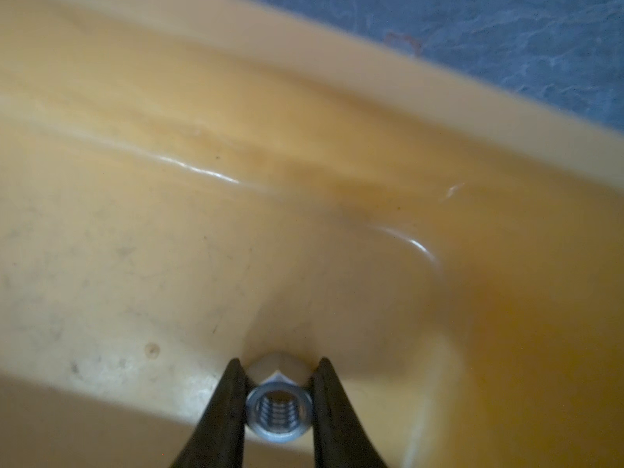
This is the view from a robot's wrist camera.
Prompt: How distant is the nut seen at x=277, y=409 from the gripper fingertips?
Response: 9mm

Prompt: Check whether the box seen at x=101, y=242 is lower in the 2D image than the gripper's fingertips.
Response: no

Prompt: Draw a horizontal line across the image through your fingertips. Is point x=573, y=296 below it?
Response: no

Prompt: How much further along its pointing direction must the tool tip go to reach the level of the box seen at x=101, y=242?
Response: 16mm

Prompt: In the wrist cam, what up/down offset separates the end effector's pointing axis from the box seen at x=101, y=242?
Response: up by 43mm

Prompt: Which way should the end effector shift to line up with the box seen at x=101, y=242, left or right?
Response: left

